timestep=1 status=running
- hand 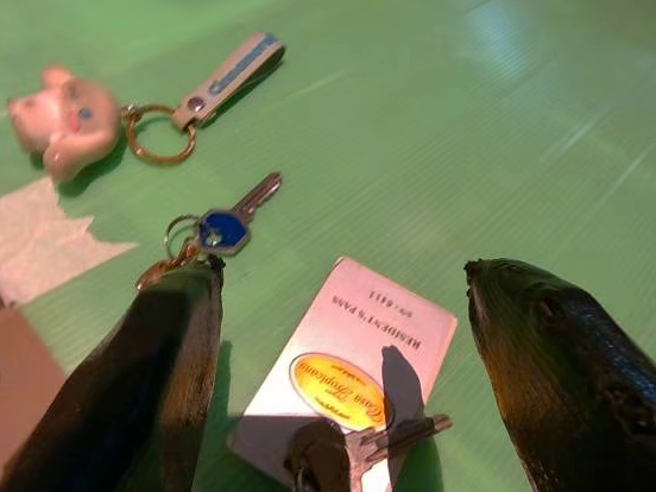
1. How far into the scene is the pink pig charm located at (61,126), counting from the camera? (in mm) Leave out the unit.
175
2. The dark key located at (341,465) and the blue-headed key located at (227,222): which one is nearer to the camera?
dark key
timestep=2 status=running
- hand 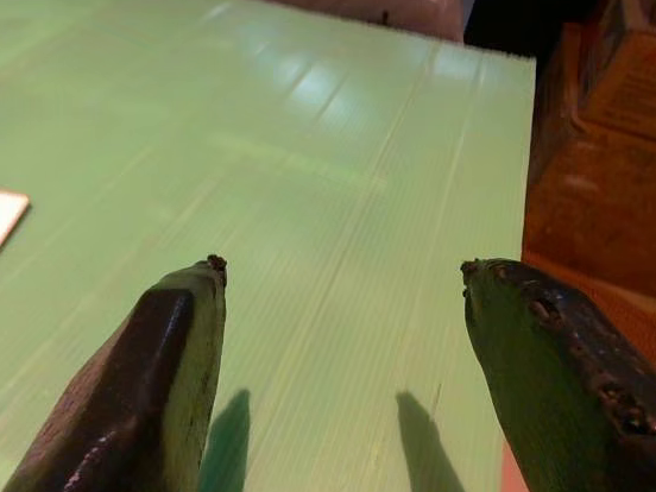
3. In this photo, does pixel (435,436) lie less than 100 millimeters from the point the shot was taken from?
No.
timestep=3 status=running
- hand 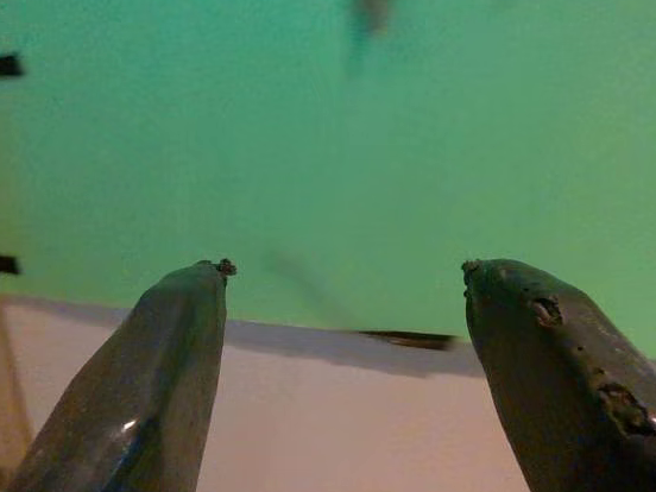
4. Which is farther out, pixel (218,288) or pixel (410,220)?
pixel (410,220)
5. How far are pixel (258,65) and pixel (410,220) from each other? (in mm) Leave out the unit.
137
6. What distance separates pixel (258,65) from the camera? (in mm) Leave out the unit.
266
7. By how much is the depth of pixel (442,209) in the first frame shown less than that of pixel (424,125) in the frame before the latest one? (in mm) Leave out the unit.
81
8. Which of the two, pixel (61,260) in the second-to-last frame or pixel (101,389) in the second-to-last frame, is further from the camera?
pixel (61,260) in the second-to-last frame
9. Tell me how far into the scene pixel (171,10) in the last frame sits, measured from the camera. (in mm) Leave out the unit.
250
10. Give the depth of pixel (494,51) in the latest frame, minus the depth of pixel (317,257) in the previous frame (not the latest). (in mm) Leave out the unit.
58
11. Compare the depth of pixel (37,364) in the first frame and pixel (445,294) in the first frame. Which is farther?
pixel (445,294) in the first frame
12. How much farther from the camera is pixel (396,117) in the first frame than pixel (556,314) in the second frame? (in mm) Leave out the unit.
173
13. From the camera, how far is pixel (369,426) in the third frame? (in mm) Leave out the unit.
428
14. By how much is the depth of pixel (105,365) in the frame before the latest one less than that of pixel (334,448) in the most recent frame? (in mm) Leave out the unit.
378
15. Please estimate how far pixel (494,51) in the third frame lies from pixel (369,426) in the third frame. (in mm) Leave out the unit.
318
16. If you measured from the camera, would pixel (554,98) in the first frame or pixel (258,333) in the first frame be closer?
pixel (258,333) in the first frame
